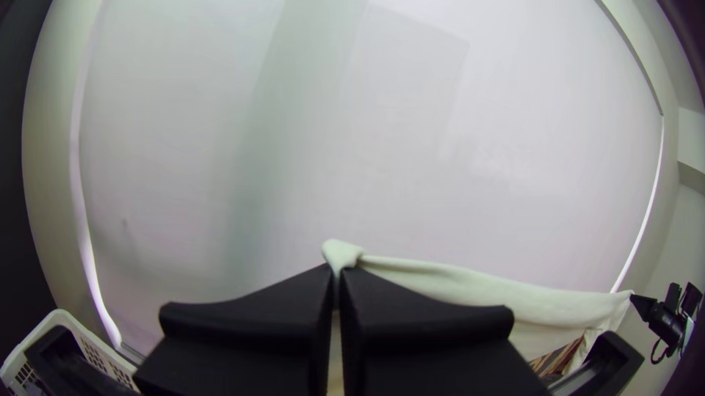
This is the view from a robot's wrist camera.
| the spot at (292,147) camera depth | 0.385m |
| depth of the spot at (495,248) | 0.437m |
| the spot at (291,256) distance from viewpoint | 0.444m |
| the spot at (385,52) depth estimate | 0.335m |
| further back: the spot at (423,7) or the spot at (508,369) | the spot at (423,7) |
